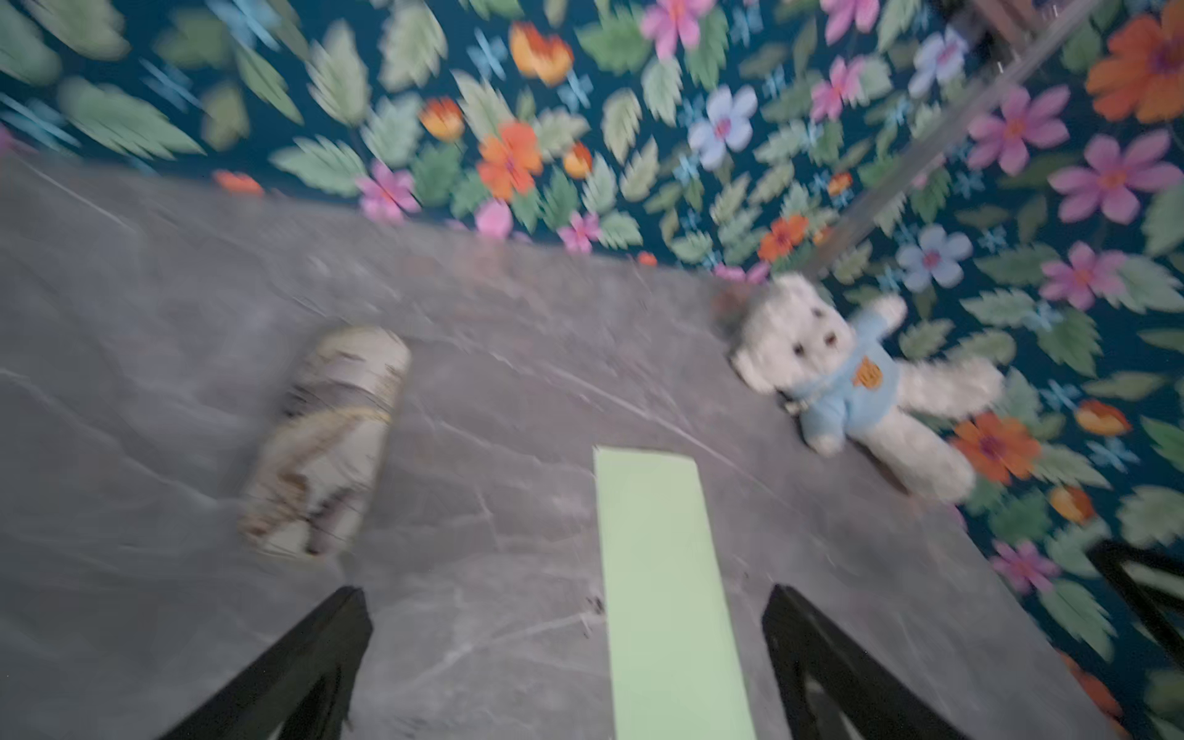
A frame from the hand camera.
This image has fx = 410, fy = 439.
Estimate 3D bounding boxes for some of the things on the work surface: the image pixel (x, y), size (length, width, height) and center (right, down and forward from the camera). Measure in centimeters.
beige cylindrical pouch: [310, 489]; [14.1, 6.2, 4.2]; [-16.4, 4.1, 25.9] cm

